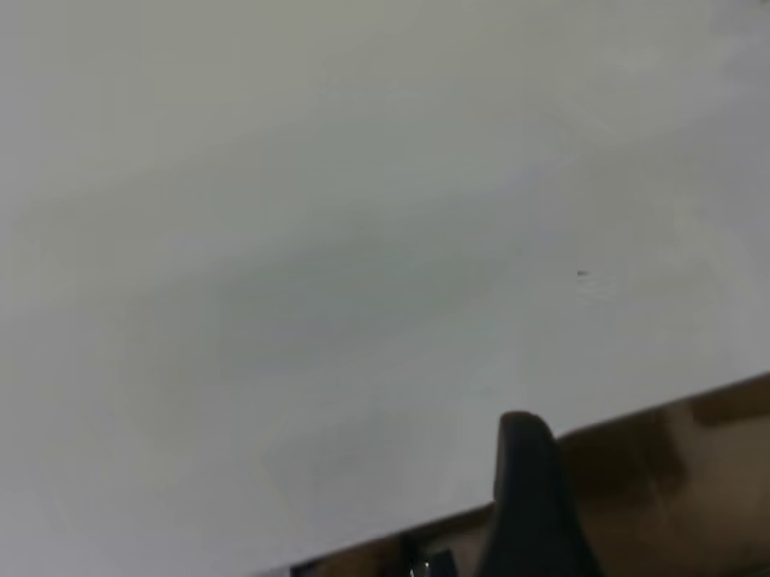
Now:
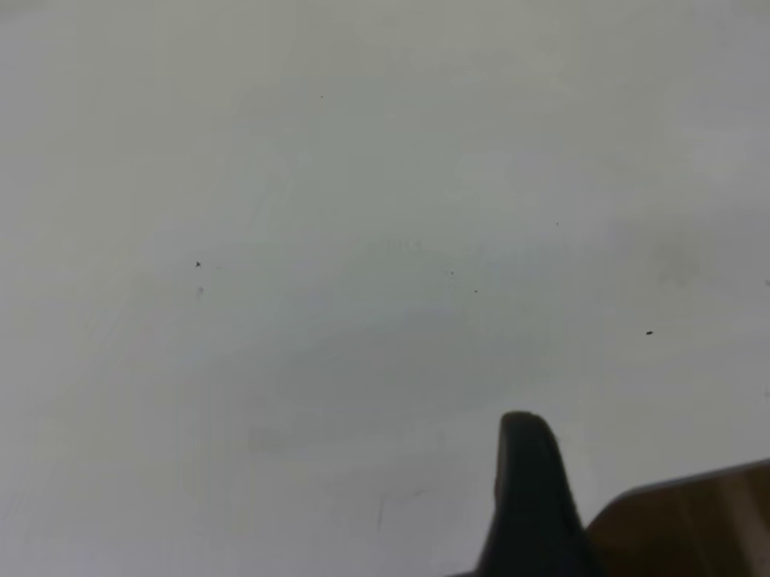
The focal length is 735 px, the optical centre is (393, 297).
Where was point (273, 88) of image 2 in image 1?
[167, 23]
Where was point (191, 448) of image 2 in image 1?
[114, 429]
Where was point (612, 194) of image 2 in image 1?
[538, 128]
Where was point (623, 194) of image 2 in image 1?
[548, 128]
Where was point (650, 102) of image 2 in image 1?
[573, 25]
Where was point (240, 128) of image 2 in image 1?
[133, 71]
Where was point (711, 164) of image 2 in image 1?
[636, 90]
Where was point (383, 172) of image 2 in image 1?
[296, 115]
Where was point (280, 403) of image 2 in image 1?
[206, 374]
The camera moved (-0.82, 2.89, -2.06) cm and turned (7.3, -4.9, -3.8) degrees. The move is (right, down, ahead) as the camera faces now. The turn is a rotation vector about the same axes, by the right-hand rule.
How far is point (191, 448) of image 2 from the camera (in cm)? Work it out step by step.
Match in image 1: (114, 429)
Lens distortion: small
Without the rotation = (114, 429) rotated by (-7.3, 4.9, 3.8) degrees = (166, 506)
Parallax in y = 506 − 448 = 58 px
Pixels from centre = 506 − 297 = 209 px
Depth = (focal length × move down − pixels from centre × move ahead) / parallax = (735 × 2.89 − 209 × (-2.06)) / 58 = (2124.15 − (-430.54)) / 58 = 2554.69 / 58 = 44.0 cm
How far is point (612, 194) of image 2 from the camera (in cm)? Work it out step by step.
Match in image 1: (538, 128)
Lens distortion: small
Without the rotation = (538, 128) rotated by (-7.3, 4.9, 3.8) degrees = (609, 234)
Parallax in y = 234 − 194 = 40 px
Pixels from centre = 234 − 297 = -63 px
Depth = (focal length × move down − pixels from centre × move ahead) / parallax = (735 × 2.89 − (-63) × (-2.06)) / 40 = (2124.15 − 129.78) / 40 = 1994.37 / 40 = 49.9 cm
